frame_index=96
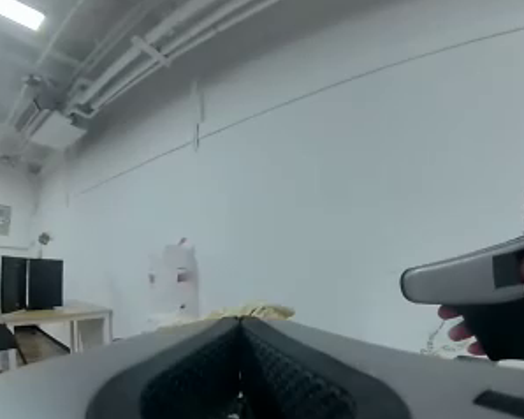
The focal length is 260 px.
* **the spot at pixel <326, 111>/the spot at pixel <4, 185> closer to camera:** spot at pixel <326, 111>
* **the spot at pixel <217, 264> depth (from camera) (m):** 1.8
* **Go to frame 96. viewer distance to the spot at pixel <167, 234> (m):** 2.1
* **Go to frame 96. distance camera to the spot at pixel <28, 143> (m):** 3.4
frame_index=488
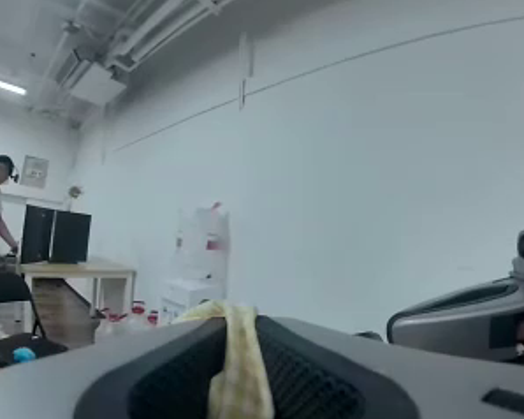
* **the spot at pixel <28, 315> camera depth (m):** 1.7
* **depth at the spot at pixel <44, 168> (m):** 3.9
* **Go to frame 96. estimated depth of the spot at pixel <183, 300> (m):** 1.8
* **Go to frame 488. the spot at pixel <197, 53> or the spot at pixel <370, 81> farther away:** spot at pixel <197, 53>
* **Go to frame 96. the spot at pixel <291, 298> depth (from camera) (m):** 1.5
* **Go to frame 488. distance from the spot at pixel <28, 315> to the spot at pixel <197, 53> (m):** 2.8
